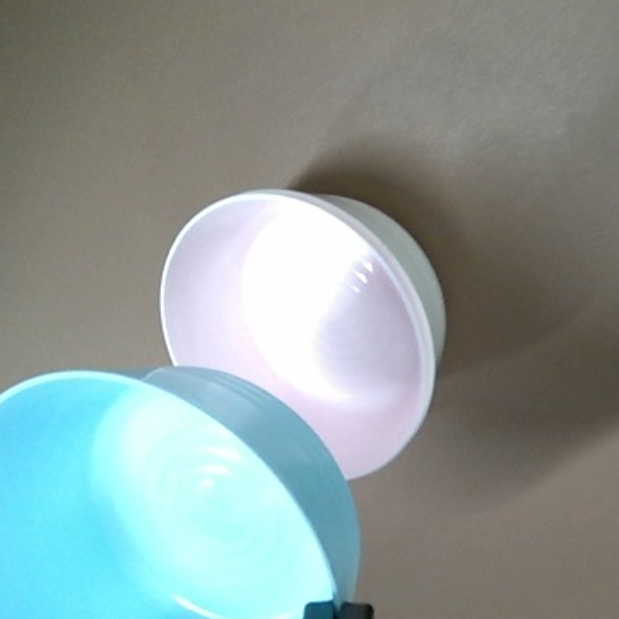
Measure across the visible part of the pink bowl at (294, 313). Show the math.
Actual size: about 11.5 cm
Edges: (185, 226), (433, 390)
Apparent size = sqrt((433 - 185)^2 + (390 - 226)^2) = 297 px
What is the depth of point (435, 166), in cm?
25.6
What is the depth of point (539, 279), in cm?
25.8
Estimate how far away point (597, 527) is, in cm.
29.5
